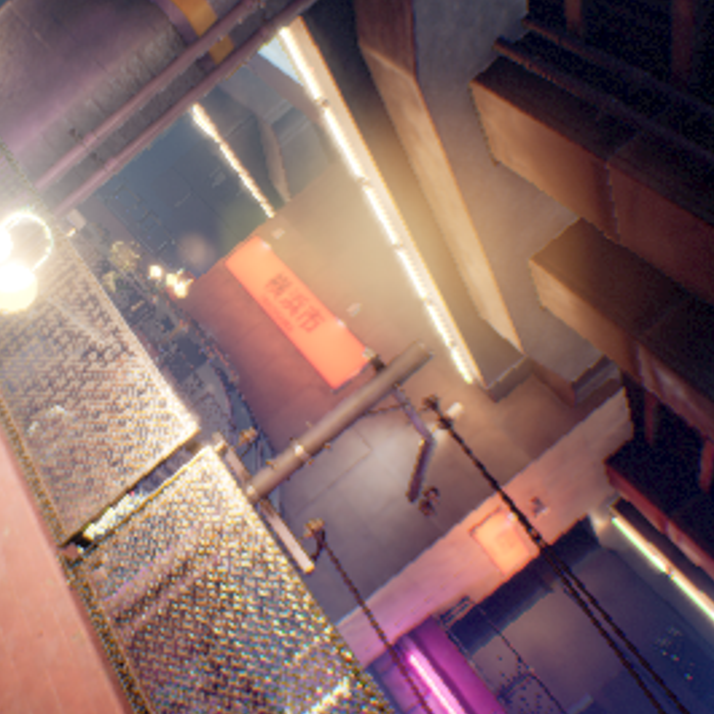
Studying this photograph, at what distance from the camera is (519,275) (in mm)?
18386

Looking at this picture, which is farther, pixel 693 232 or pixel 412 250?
pixel 412 250

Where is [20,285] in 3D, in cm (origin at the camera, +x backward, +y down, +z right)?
(-470, -41, -196)

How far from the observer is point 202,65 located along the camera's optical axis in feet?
35.7

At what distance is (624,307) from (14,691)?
1422cm

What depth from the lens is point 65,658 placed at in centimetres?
508

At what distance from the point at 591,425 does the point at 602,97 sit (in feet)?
47.1

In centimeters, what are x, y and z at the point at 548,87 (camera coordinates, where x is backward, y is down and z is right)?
(-1302, -397, 265)

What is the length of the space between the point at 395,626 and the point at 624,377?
9.62m

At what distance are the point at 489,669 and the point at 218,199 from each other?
1436 inches

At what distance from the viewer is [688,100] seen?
1184 centimetres

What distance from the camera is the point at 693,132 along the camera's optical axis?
475 inches

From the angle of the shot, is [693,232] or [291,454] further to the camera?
[693,232]

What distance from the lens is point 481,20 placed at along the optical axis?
12.7 metres

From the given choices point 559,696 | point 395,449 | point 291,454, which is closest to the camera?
point 291,454

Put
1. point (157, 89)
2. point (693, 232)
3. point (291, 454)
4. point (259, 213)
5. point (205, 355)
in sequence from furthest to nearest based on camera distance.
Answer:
point (259, 213) → point (205, 355) → point (693, 232) → point (157, 89) → point (291, 454)

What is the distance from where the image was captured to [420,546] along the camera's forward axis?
24392 mm

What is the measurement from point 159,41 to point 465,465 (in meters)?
17.0

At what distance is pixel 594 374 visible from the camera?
2431cm

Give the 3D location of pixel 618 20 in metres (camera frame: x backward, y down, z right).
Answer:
(-12.63, -4.75, 3.51)

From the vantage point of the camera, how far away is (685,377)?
16.4m

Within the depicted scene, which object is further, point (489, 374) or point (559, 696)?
point (559, 696)

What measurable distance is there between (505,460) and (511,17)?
45.9ft
